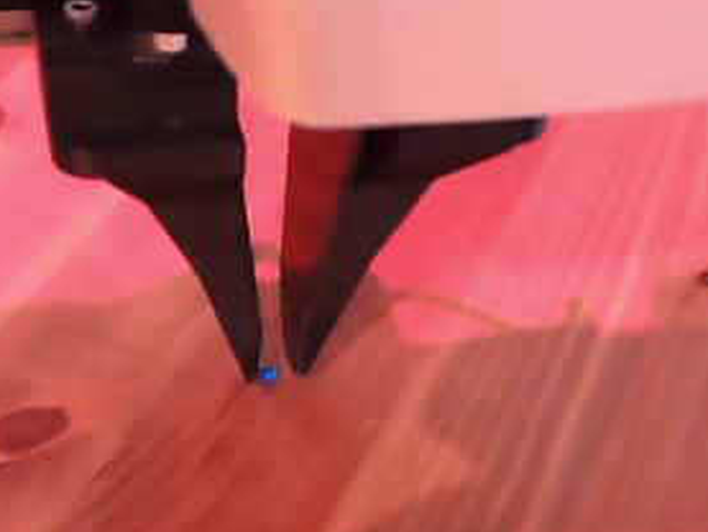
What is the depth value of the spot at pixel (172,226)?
20 centimetres
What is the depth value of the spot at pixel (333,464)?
24 centimetres
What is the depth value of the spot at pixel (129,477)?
23 centimetres
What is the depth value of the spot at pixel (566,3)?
10 centimetres
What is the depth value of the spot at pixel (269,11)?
10 centimetres
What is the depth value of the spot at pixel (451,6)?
10 centimetres
